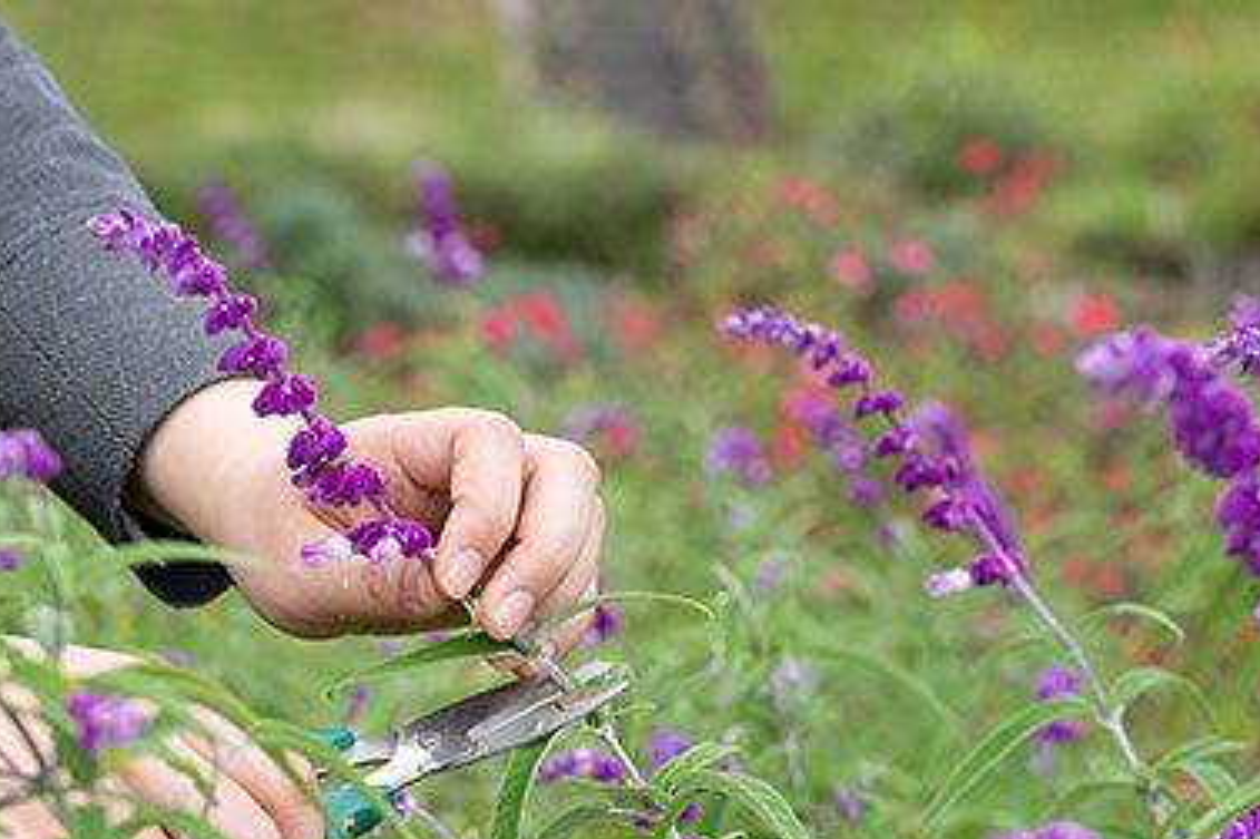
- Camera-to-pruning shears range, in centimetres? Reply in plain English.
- Somewhere near 81.1 cm.
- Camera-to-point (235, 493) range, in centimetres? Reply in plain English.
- Somewhere near 86.4 cm.
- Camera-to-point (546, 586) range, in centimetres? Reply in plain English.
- Somewhere near 80.1 cm.
